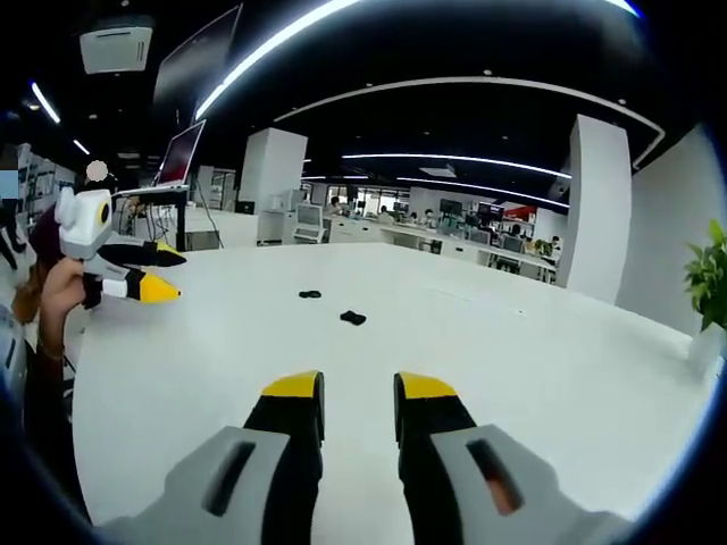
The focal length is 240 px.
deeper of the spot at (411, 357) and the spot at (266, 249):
the spot at (266, 249)
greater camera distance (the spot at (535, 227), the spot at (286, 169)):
the spot at (286, 169)
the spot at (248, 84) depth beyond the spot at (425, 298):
7.4 ft
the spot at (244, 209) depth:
14.4 ft
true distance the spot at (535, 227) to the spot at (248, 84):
19.7 ft
